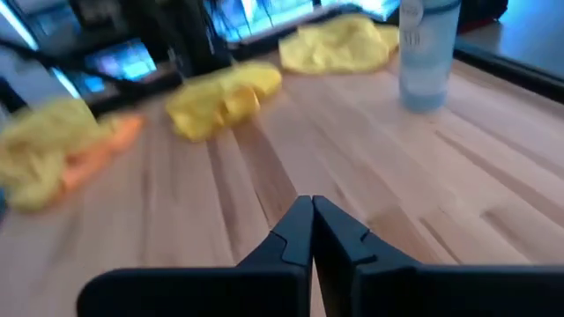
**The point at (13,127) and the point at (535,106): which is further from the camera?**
point at (13,127)

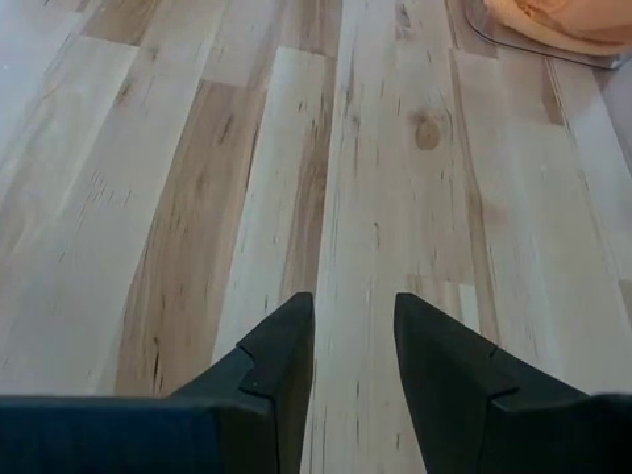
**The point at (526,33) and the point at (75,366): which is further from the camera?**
point at (526,33)

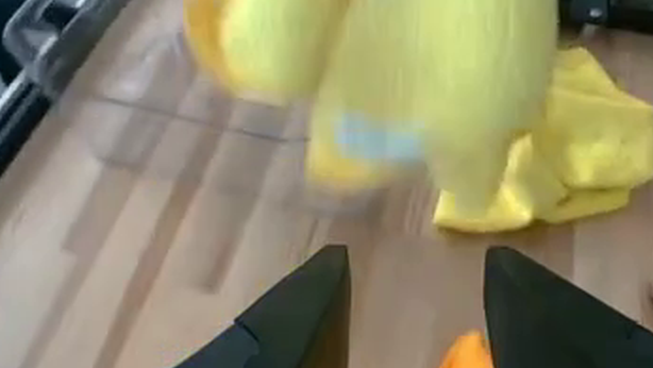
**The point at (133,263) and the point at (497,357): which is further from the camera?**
point at (133,263)

